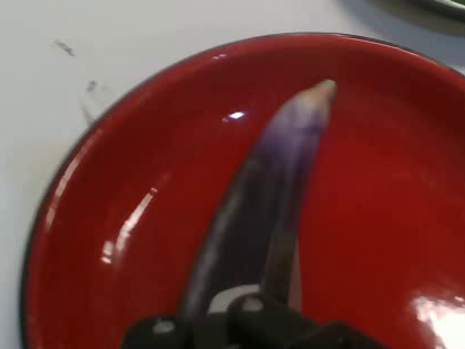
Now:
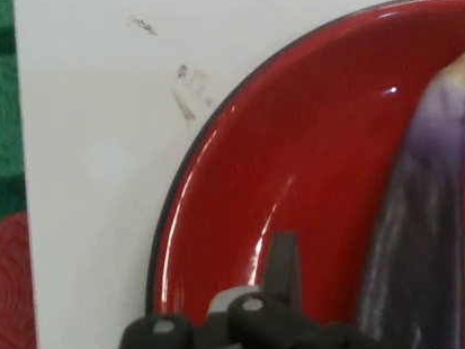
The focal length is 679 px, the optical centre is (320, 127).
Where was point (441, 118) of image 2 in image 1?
[287, 129]
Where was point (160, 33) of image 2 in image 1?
[78, 55]
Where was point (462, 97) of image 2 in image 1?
[307, 113]
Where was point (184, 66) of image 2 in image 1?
[93, 82]
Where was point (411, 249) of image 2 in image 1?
[242, 227]
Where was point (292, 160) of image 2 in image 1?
[169, 161]
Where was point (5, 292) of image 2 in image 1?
out of view
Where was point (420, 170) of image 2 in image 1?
[262, 168]
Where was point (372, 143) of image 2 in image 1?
[240, 152]
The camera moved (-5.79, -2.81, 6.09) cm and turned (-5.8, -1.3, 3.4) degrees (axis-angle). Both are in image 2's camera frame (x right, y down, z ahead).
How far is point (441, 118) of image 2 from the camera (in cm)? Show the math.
Match in image 1: (287, 129)
Lens distortion: small
With the camera's turn undone = (287, 129) rotated by (5.8, 1.3, -3.4) degrees = (300, 62)
Shift in x = 300 - 441 = -141 px
Pixels from centre = 300 - 320 = -20 px
Depth = (focal length * move right - pixels from centre * move ahead) / shift = (679 * (-5.79) - (-20) * 6.09) / (-141) = (-3931.41 - (-121.8)) / (-141) = -3809.61 / (-141) = 27.0 cm
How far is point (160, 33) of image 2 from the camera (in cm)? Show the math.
Match in image 1: (78, 55)
Lens distortion: small
With the camera's turn undone = (78, 55) rotated by (5.8, 1.3, -3.4) degrees = (86, 0)
Shift in x = 86 - 160 = -74 px
Pixels from centre = 86 - 320 = -234 px
Depth = (focal length * move right - pixels from centre * move ahead) / shift = (679 * (-5.79) - (-234) * 6.09) / (-74) = (-3931.41 - (-1425.06)) / (-74) = -2506.35 / (-74) = 33.9 cm
